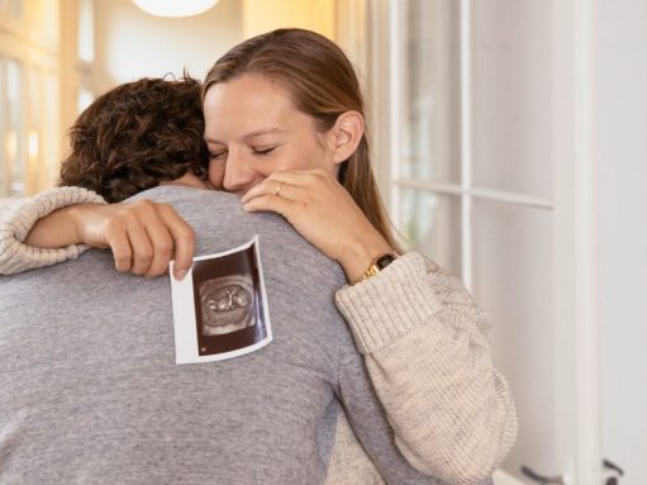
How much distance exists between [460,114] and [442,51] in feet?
0.65

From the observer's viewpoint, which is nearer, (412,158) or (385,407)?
(385,407)

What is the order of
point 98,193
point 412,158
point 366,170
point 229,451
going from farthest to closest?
point 412,158 → point 366,170 → point 98,193 → point 229,451

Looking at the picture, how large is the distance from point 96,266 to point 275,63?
44cm

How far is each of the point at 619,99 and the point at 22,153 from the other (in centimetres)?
268

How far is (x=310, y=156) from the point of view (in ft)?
4.42

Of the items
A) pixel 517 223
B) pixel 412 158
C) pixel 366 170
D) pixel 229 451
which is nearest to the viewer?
pixel 229 451

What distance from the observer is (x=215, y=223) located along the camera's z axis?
100 cm

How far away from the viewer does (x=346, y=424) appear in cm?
113

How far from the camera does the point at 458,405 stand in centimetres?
100

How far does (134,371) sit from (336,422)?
28cm

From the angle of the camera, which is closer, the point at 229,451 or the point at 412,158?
the point at 229,451

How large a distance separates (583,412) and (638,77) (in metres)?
1.35

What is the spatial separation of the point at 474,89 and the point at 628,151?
789 millimetres

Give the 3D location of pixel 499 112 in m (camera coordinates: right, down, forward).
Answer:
(0.33, -0.24, 1.93)

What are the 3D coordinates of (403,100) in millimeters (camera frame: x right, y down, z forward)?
(195, -348, 2533)

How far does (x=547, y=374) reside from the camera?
1.75m

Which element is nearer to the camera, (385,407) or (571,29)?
(385,407)

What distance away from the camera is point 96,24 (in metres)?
5.96

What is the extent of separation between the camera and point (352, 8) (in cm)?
334

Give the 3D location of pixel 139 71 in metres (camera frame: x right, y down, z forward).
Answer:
(-1.05, -0.98, 5.88)

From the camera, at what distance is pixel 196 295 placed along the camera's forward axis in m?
0.95

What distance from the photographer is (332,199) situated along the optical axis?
108 centimetres
